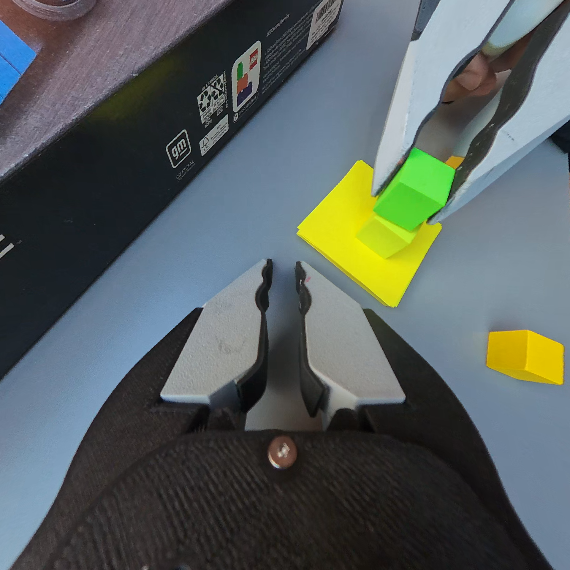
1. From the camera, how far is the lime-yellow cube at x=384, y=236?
Close to 5.6in.
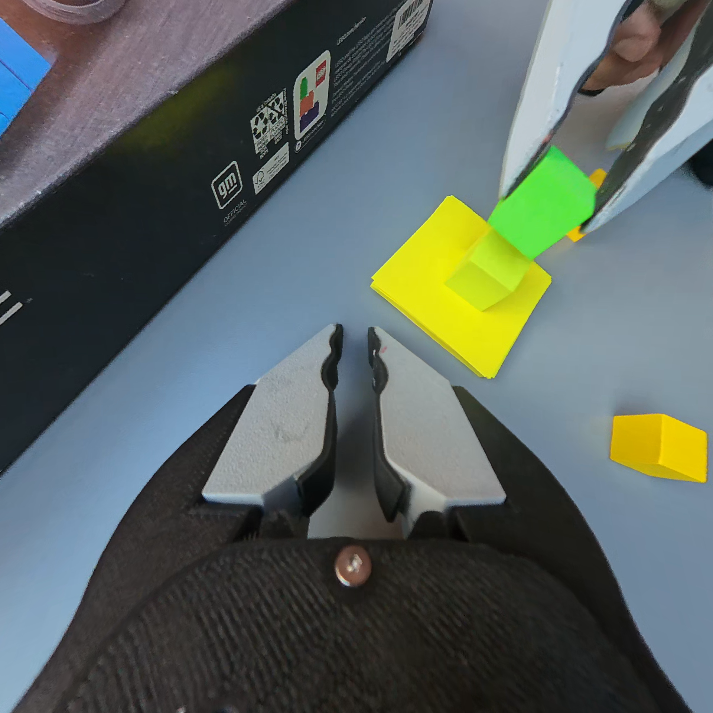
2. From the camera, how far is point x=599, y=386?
Close to 6.8in.
